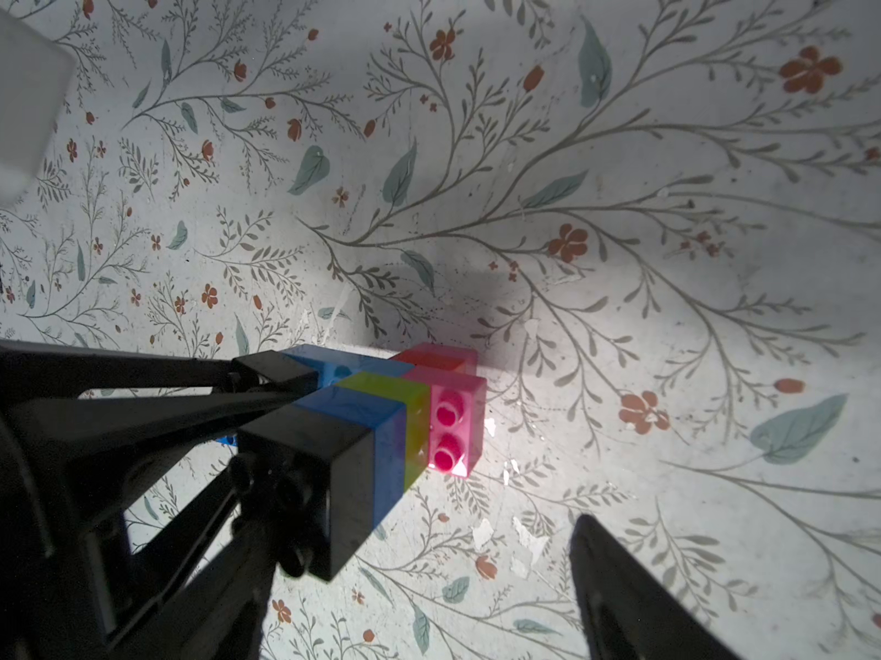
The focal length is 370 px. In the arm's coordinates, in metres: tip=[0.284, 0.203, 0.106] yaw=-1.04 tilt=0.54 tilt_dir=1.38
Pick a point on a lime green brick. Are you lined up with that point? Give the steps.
Lime green brick: pixel (402, 390)
Going straight down, the gripper lands at: (487, 448)
Offset right in the image: about -0.024 m
Offset up in the image: about 0.024 m
Image right, in the arm's axes = (cos(yaw), sin(yaw)) = (cos(-1.04), sin(-1.04)) = (0.506, -0.862)
Image up, in the arm's axes = (-sin(yaw), cos(yaw)) = (0.862, 0.506)
Move = offset right * image right + offset up * image up = -0.024 * (0.506, -0.862) + 0.024 * (0.862, 0.506) = (0.009, 0.033) m
New position = tip + move = (0.284, 0.203) + (0.009, 0.033) = (0.293, 0.236) m
Distance to move = sqrt(0.009^2 + 0.033^2) = 0.034 m
Lined up (within 0.02 m)? 0.034 >= 0.02, so no
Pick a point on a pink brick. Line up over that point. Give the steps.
Pink brick: pixel (457, 390)
Going straight down, the gripper lands at: (487, 448)
Offset right in the image: about -0.009 m
Offset up in the image: about 0.023 m
Image right, in the arm's axes = (cos(yaw), sin(yaw)) = (cos(-1.04), sin(-1.04)) = (0.506, -0.862)
Image up, in the arm's axes = (-sin(yaw), cos(yaw)) = (0.862, 0.506)
Move = offset right * image right + offset up * image up = -0.009 * (0.506, -0.862) + 0.023 * (0.862, 0.506) = (0.015, 0.019) m
New position = tip + move = (0.284, 0.203) + (0.015, 0.019) = (0.299, 0.222) m
Distance to move = sqrt(0.015^2 + 0.019^2) = 0.024 m
Lined up before the move (within 0.02 m)? 0.024 >= 0.02, so no
